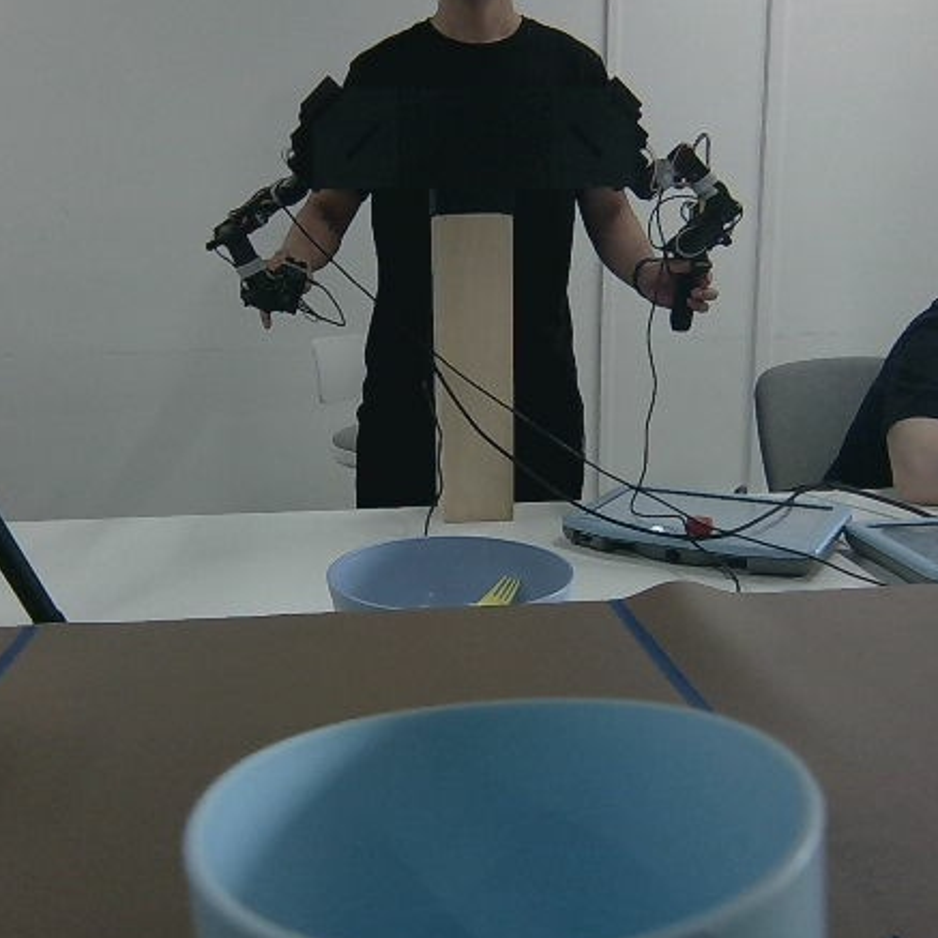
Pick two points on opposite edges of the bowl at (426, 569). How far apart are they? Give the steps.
True span ≈ 19.6 cm
Opposite edges: (327, 577), (569, 566)
Span in the image = sqrt((569 - 327)^2 + (577 - 566)^2) = 242 px
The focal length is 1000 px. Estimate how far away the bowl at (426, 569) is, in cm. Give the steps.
Depth = focal length * true span / span in the image = 1000 * 19.6 / 242 = 81.0 cm
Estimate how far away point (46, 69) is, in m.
2.303
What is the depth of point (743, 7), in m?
2.457
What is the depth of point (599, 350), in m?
2.592
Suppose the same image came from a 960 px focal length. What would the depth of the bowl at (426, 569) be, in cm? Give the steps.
Depth = focal length * true span / span in the image = 960 * 19.6 / 242 = 77.8 cm
